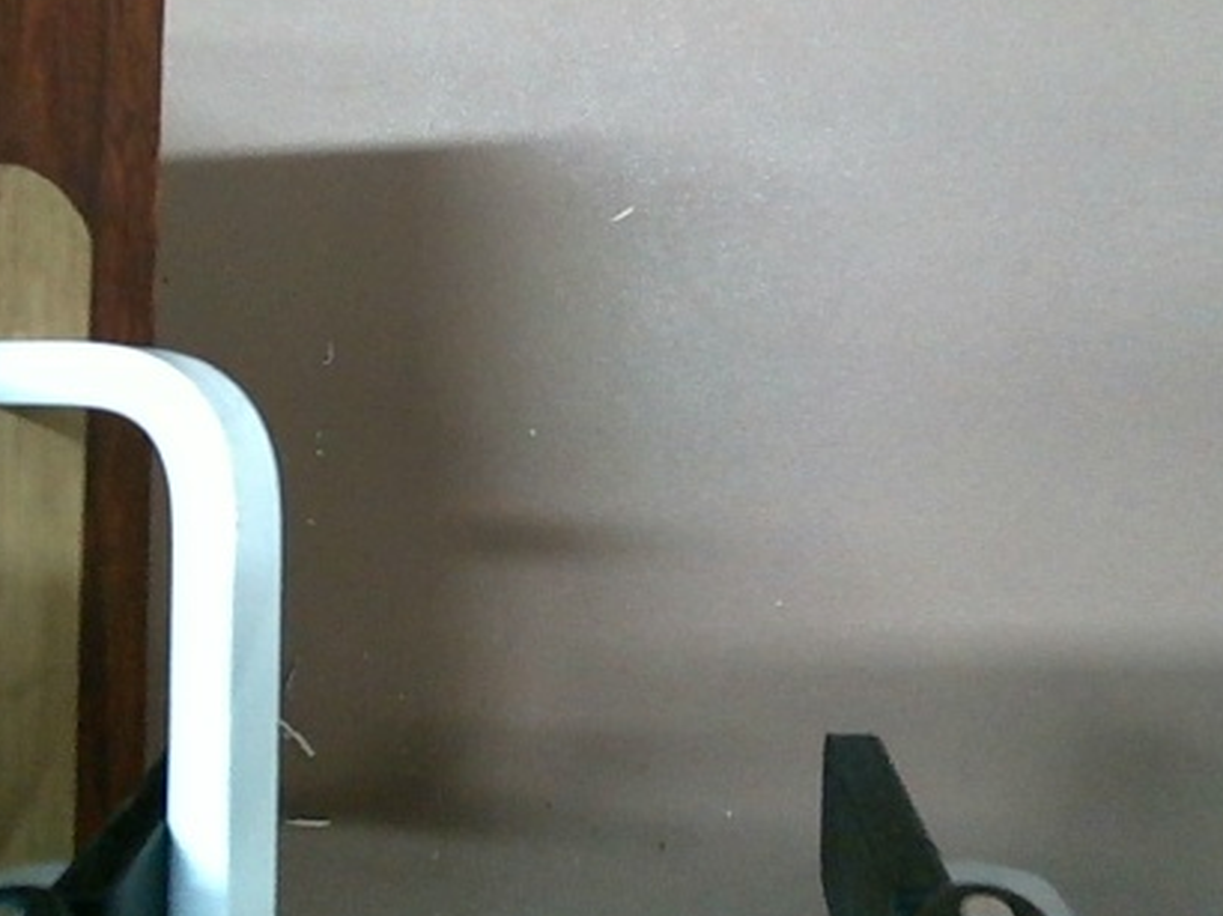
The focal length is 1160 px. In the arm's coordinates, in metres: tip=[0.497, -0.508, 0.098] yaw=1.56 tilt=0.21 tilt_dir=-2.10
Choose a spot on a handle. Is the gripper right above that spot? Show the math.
Handle: pixel (216, 631)
Spot straight below the gripper: (653, 619)
Error right in the image ≈ -0.020 m
Error up in the image ≈ 0.033 m
Image right, in the arm's axes = (cos(yaw), sin(yaw)) = (cos(1.56), sin(1.56)) = (0.011, 1.000)
Image up, in the arm's axes = (-sin(yaw), cos(yaw)) = (-1.000, 0.011)
Move = error right × image right + error up × image up = -0.020 × (0.011, 1.000) + 0.033 × (-1.000, 0.011) = (-0.033, -0.020) m
New position = tip + move = (0.497, -0.508) + (-0.033, -0.020) = (0.464, -0.528) m
Distance to move = √((-0.033)² + (-0.020)²) = 0.039 m
Lined up (within 0.02 m)? 0.039 ≥ 0.02, so no
